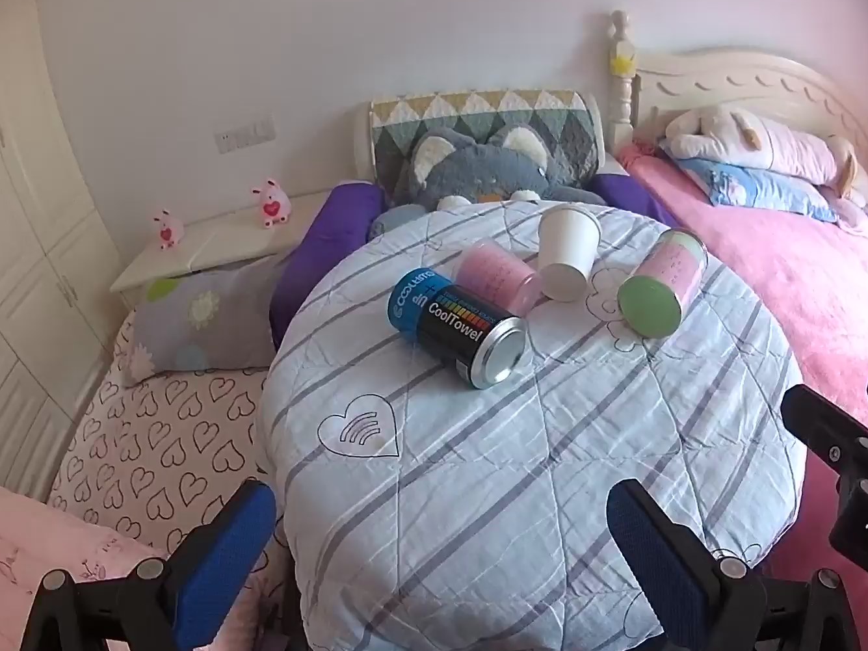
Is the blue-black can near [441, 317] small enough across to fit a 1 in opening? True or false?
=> false
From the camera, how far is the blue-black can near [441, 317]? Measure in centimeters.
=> 31.5 cm
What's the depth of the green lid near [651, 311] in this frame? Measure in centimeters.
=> 33.1 cm
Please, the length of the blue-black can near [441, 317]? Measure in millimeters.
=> 123 mm
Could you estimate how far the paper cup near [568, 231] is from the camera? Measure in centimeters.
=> 38.9 cm
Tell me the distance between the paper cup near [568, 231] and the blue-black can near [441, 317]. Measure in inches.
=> 7.3 in
